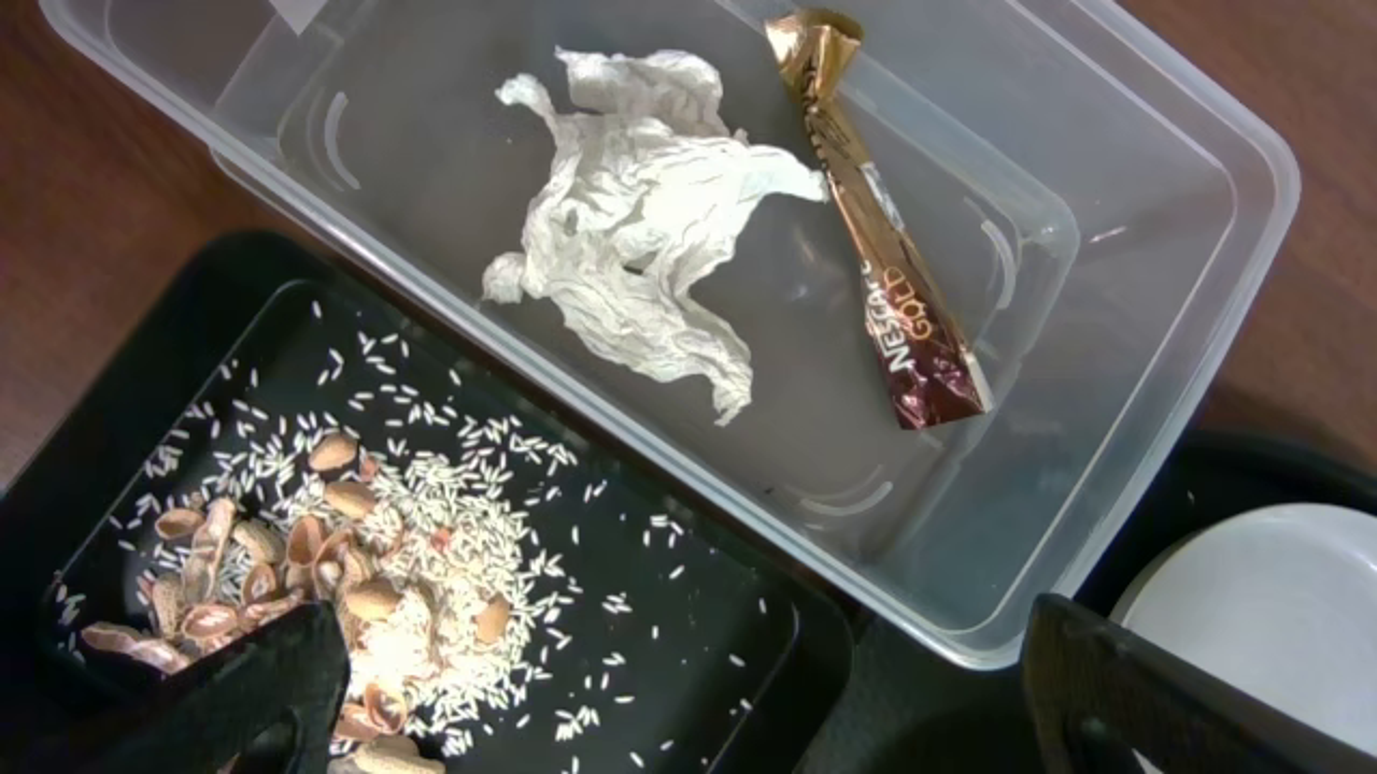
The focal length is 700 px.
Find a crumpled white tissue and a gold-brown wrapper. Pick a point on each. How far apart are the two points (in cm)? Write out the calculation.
Crumpled white tissue: at (635, 239), depth ≈ 25.0 cm
Gold-brown wrapper: at (872, 216), depth ≈ 27.3 cm
Gap across the image ≈ 9.2 cm
Depth gap = 27.3 - 25.0 = 2.3 cm
Straight-line distance = √(gap across the image² + depth gap²) = √(9.2² + 2.3²) = 9.5 cm
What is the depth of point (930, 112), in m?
0.298
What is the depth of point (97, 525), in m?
0.258
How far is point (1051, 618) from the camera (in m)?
0.089
